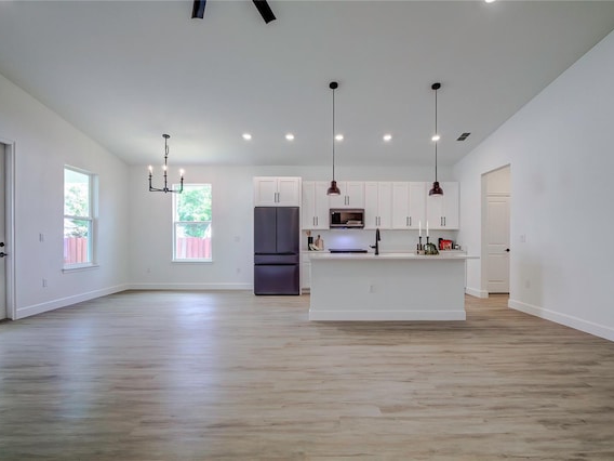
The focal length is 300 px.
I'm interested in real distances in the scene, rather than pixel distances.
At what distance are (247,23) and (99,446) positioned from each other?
389 cm

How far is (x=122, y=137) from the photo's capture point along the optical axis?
19.0ft

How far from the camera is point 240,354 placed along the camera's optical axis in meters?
3.06

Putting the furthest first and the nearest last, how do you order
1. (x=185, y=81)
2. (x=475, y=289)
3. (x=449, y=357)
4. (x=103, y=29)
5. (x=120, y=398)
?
1. (x=475, y=289)
2. (x=185, y=81)
3. (x=103, y=29)
4. (x=449, y=357)
5. (x=120, y=398)

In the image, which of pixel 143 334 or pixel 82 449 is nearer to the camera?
pixel 82 449

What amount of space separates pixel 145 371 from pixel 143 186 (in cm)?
531

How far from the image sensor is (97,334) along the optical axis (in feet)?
12.2

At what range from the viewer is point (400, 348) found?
10.3ft

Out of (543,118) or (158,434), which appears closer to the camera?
(158,434)

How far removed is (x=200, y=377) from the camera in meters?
2.57

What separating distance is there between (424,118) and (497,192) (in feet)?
8.66

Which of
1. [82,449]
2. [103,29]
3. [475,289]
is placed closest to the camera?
[82,449]

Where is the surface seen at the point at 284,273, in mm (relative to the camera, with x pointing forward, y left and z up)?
(6286, 448, -880)

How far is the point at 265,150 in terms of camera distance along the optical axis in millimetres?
6246

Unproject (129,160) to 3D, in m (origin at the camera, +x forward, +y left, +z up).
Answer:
(6.73, 3.86, 1.52)

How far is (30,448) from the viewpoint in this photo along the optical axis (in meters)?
1.74

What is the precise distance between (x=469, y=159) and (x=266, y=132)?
4.18 metres

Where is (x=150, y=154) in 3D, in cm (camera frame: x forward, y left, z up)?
(639, 323, 158)

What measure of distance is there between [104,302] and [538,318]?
23.3 feet

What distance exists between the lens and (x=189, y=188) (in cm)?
700

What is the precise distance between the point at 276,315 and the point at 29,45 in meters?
4.55

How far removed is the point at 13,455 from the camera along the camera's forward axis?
1.69 m

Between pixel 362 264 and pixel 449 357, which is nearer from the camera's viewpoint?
pixel 449 357
